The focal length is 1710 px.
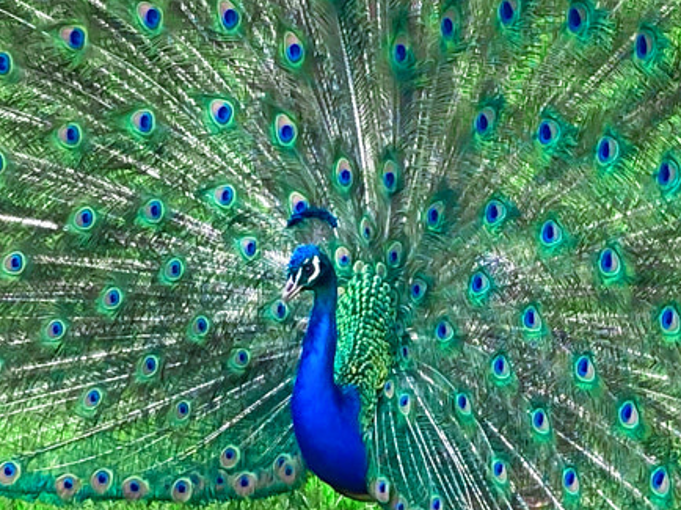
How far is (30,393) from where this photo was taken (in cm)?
345

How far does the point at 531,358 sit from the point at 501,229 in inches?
9.8

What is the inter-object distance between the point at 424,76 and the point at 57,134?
76 centimetres

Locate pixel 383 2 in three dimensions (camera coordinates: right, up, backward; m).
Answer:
(0.08, 0.49, -3.35)

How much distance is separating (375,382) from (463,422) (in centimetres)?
23

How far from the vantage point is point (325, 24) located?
11.2ft

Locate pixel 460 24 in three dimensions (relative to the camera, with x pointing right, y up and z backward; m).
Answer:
(0.23, 0.44, -3.27)

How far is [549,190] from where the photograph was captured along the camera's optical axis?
317 cm

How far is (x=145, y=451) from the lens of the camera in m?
3.45

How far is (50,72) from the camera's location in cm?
348

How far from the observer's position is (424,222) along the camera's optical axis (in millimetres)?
3303

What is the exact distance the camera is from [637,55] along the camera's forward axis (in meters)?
3.13

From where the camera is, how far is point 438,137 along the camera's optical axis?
129 inches

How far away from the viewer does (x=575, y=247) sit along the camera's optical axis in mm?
3126

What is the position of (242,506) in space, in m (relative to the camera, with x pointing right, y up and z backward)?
(-0.23, -0.59, -4.06)

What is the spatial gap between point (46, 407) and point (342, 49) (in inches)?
36.9

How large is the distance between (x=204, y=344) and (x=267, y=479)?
0.31 metres

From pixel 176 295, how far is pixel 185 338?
0.29 feet
